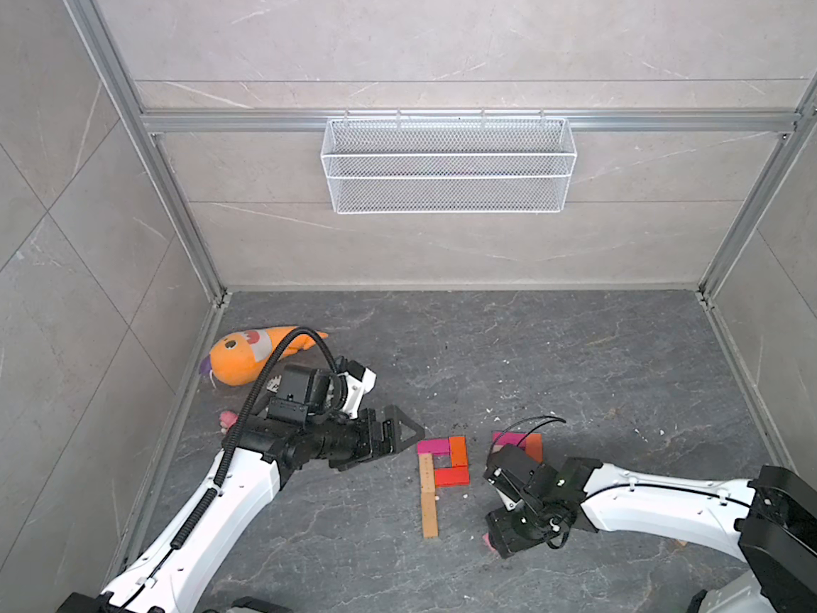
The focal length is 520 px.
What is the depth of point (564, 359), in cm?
110.2
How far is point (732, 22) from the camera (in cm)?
82.8
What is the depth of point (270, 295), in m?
1.22
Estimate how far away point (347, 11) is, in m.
0.81
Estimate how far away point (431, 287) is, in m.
1.25
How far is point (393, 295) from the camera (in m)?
1.22
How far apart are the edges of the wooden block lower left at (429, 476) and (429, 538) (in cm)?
10.1
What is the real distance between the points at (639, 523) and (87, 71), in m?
1.04
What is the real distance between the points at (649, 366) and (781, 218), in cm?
38.8
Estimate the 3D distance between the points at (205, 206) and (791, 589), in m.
1.14
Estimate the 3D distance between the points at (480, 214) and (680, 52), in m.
0.45
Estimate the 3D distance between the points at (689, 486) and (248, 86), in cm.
91.3
